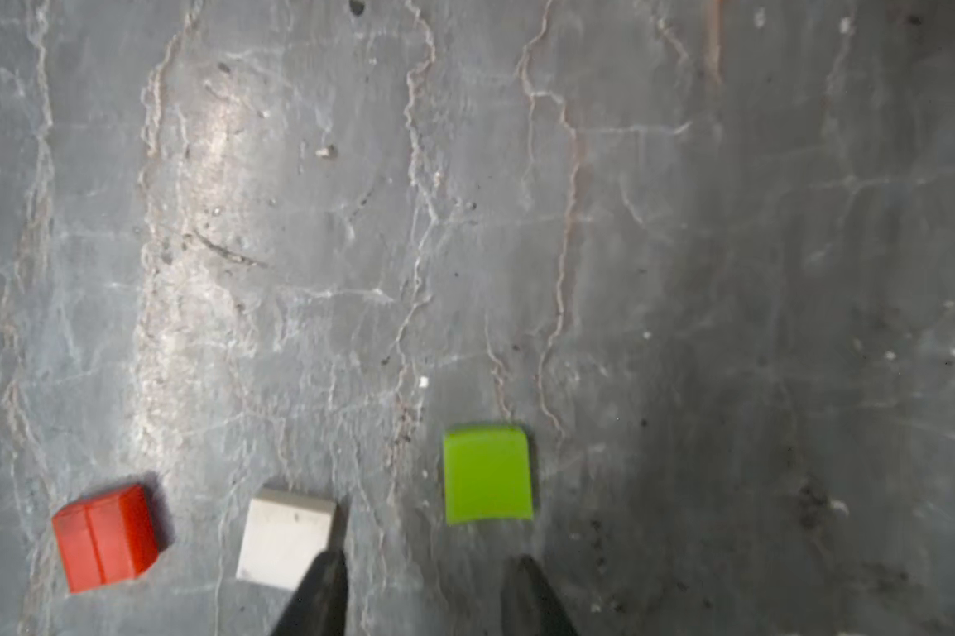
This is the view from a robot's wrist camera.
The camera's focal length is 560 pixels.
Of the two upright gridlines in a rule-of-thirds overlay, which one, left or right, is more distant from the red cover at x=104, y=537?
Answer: Right.
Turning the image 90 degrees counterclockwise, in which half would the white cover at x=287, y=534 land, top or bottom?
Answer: Bottom.
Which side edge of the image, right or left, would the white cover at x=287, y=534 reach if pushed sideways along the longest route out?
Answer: Right.
